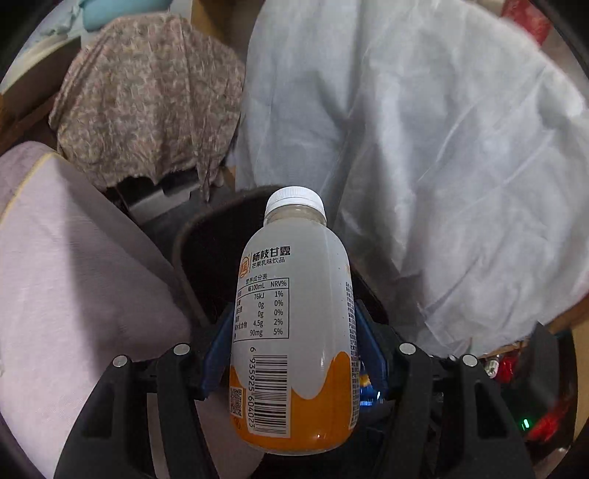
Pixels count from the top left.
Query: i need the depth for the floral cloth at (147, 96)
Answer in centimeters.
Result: 39.3
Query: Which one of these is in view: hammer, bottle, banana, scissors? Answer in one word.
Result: Bottle
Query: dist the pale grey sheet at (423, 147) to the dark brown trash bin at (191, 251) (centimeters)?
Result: 32.3
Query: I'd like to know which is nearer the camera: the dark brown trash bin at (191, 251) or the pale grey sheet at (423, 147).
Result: pale grey sheet
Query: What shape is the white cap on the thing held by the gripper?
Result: Round and short, like a cylinder
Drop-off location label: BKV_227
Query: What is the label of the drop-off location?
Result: The drop-off location label is BKV_227.
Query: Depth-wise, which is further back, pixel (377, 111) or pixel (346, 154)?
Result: pixel (346, 154)
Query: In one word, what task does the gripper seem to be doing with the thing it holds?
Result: Discarding
